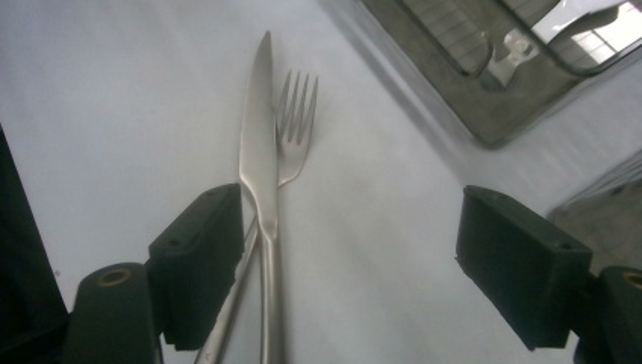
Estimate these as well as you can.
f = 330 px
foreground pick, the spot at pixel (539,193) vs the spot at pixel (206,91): spot at pixel (539,193)
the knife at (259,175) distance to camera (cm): 18.5
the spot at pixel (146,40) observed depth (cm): 22.3
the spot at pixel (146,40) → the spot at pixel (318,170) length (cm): 15.2
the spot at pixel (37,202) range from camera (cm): 19.4
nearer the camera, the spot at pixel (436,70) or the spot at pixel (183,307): spot at pixel (183,307)
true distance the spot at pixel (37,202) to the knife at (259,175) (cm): 13.5
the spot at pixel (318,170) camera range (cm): 19.2
